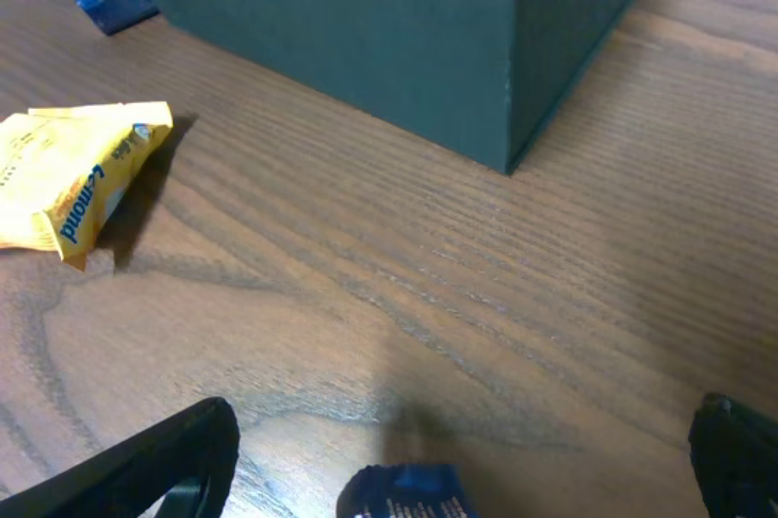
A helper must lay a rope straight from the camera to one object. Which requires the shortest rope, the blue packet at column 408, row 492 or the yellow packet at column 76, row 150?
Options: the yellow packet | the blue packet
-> the blue packet
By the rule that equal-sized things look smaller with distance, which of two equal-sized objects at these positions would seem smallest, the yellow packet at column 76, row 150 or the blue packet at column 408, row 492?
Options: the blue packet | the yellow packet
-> the yellow packet
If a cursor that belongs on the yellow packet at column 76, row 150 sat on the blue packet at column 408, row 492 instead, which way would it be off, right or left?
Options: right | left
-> right
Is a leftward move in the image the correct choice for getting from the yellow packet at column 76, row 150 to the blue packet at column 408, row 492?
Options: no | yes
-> no
